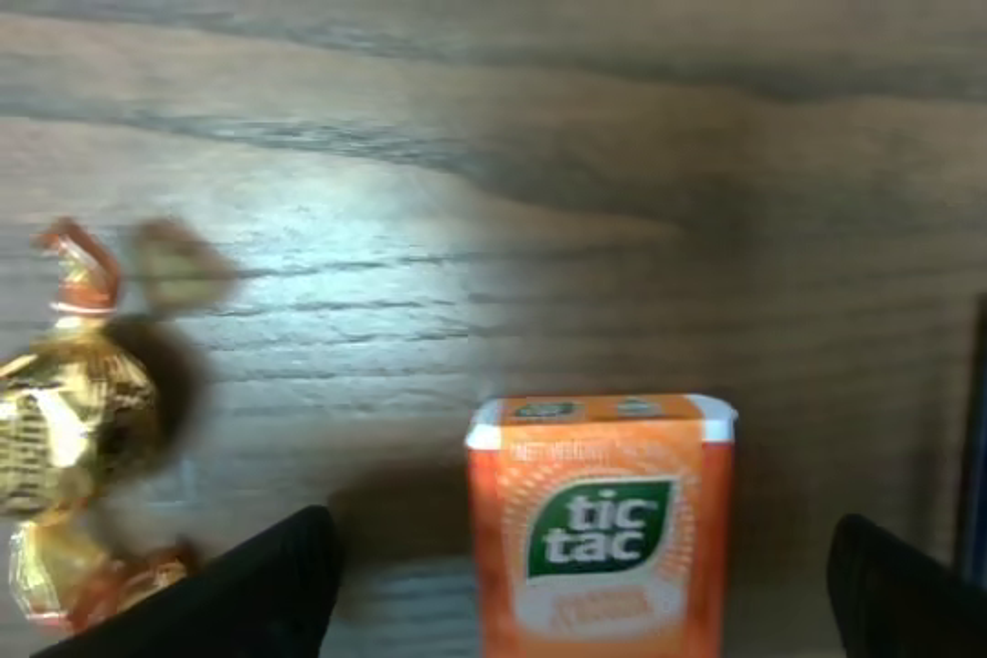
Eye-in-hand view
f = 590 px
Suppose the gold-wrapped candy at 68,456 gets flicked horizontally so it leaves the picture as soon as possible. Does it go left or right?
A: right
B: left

B

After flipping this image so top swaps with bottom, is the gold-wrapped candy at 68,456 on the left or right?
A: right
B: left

B

